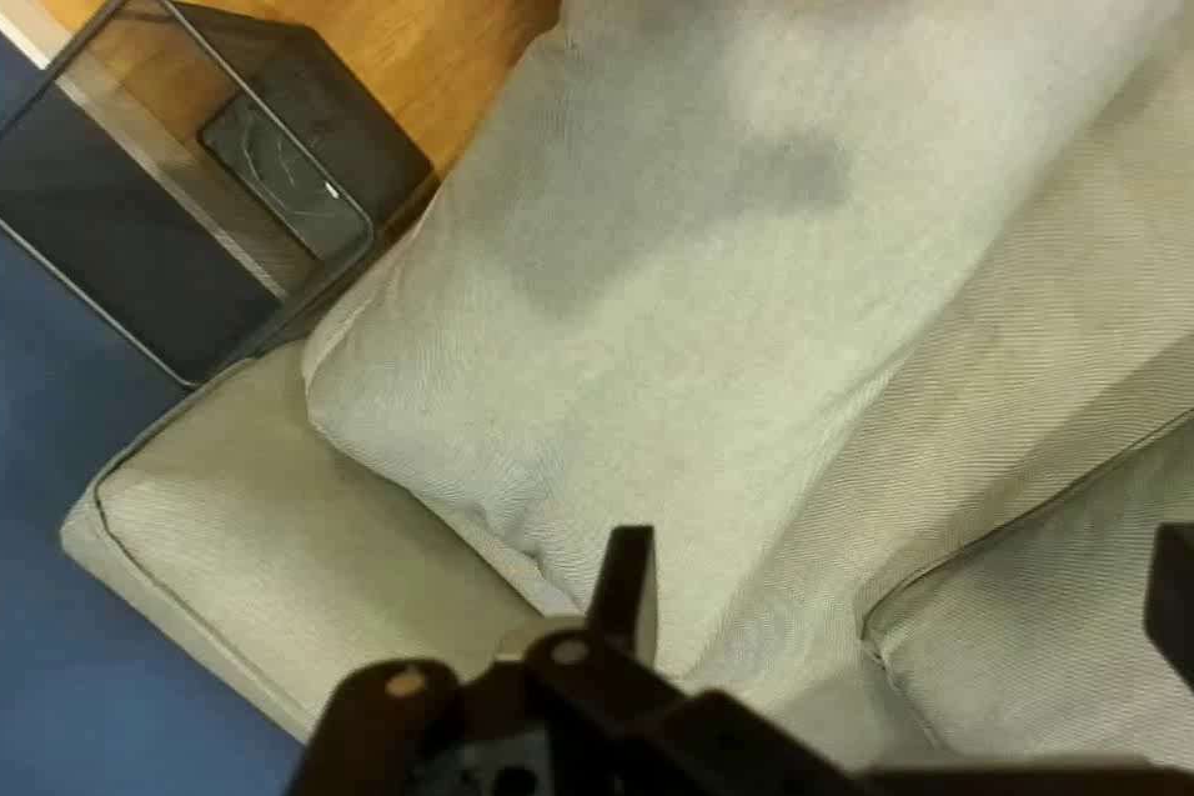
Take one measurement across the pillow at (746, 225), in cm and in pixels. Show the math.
True size ≈ 29.1 cm
Opposite edges: (523, 59), (909, 346)
Apparent size = √((909 - 523)² + (346 - 59)²) = 481 px
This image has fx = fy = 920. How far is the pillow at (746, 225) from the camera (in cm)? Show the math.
Depth = focal length · true size / apparent size = 920 · 29.1 / 481 = 55.7 cm
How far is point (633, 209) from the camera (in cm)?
52.2
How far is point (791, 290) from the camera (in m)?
0.531
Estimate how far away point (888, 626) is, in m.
0.897
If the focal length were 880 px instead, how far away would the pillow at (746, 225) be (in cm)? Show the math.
Depth = focal length · true size / apparent size = 880 · 29.1 / 481 = 53.2 cm
